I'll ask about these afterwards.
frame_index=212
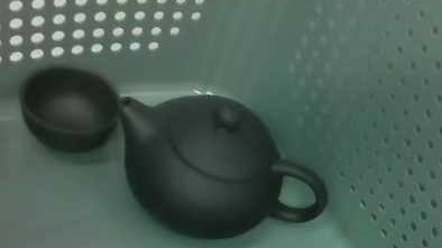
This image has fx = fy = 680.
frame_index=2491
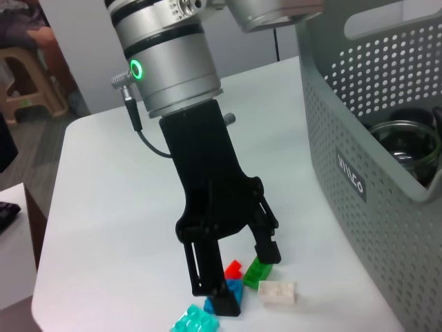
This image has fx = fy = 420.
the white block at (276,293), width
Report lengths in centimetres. 2cm
